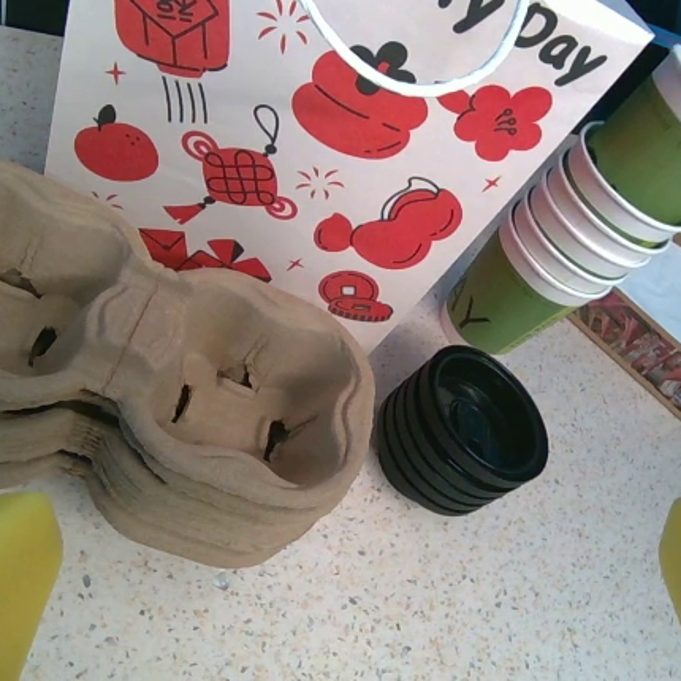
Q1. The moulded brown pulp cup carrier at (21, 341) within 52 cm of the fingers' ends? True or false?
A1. True

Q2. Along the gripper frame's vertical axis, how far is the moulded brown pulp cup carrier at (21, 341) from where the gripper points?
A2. 5.9 cm down

